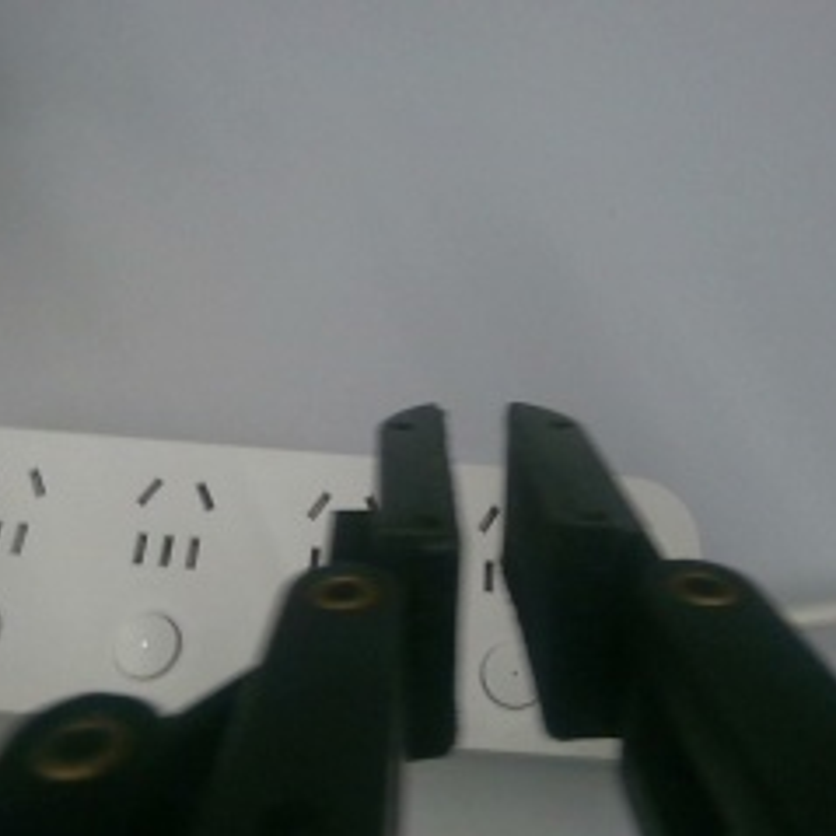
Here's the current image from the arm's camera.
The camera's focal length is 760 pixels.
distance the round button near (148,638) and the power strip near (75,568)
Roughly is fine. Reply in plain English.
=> That's roughly 26 mm.
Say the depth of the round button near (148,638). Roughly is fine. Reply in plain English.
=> Estimated at 173 mm.
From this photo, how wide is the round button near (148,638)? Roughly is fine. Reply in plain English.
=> About 14 mm.
